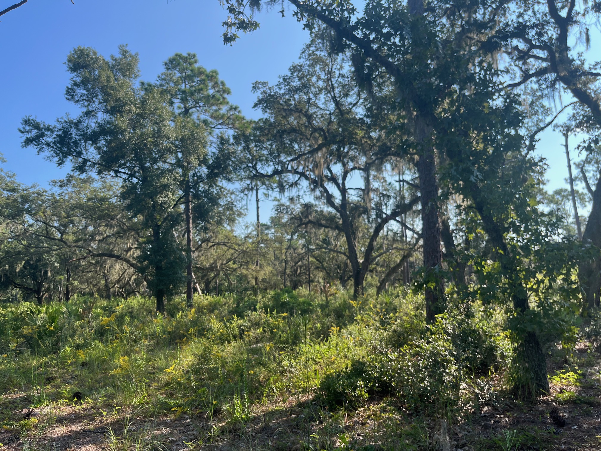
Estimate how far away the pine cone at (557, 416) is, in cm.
373.6
